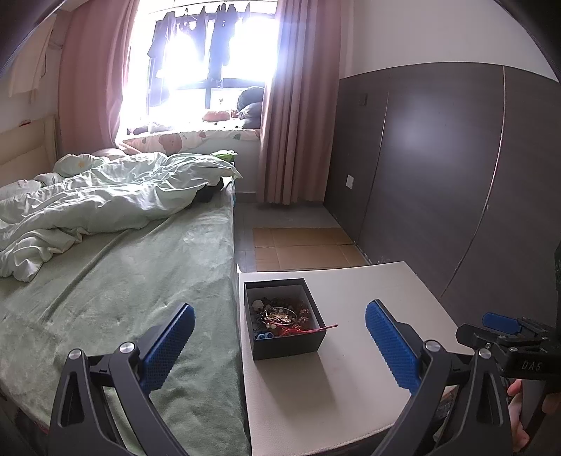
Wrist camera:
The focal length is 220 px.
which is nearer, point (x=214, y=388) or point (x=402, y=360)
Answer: point (x=402, y=360)
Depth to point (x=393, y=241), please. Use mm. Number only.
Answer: 1042
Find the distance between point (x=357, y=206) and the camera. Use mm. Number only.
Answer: 1400
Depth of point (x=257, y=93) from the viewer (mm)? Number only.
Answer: 1577
